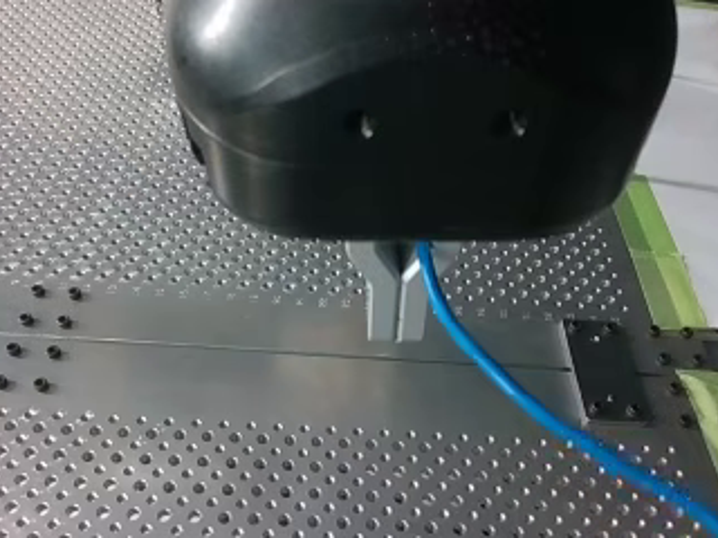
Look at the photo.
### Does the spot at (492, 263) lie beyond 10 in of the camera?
yes

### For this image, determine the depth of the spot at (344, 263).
About 24.6 in from the camera.

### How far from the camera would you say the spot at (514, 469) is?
Roughly 19.6 in from the viewpoint.

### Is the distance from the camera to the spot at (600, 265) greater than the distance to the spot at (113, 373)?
yes

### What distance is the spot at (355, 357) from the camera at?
The depth is 21.8 in.

